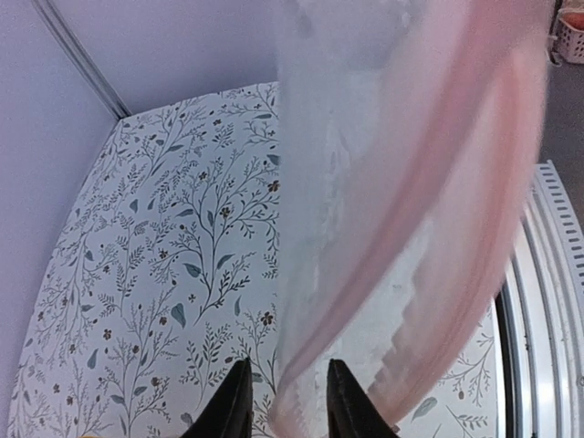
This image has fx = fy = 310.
depth at the point at (168, 177) (centimeters) ... 49.3
the point at (517, 244) camera distance (centimeters) ... 28.5
farther from lens, the point at (190, 239) or the point at (140, 382) ... point at (190, 239)
range to the point at (211, 152) (centimeters) ... 49.6
the point at (180, 192) depth value (centimeters) ... 46.6
the point at (101, 271) depth estimate (centimeters) ... 42.3
